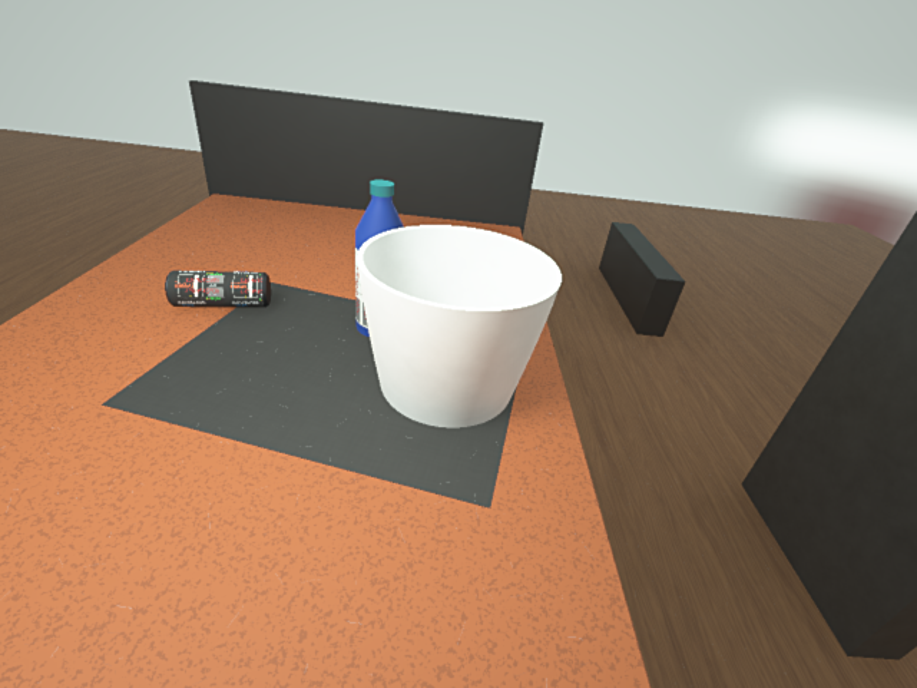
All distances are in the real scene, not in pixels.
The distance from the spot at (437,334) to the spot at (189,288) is 42.9 cm.
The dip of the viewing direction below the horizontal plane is 33 degrees.
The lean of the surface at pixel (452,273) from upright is 9 degrees.
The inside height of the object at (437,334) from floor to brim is 16.9 cm.
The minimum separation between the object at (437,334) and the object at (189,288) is 21.0 cm.
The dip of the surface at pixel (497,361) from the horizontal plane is 81 degrees.
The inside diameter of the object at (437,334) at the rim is 21.4 cm.
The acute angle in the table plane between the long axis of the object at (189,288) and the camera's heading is 76 degrees.
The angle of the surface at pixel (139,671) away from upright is 90 degrees.
